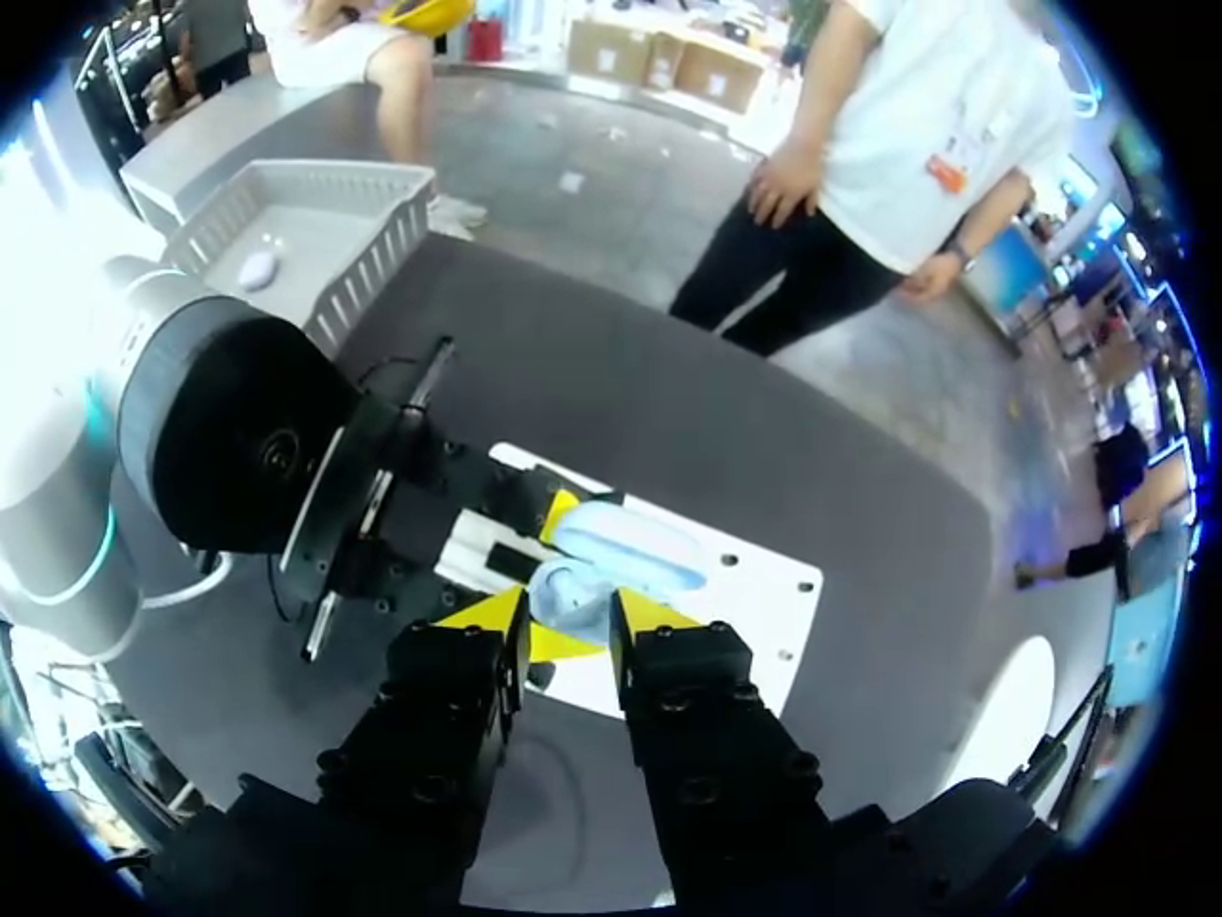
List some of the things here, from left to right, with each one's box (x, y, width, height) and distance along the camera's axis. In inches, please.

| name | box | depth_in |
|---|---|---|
| white plastic basket | [162, 160, 273, 197] | 13.9 |
| white rectangular board | [435, 443, 388, 275] | 11.2 |

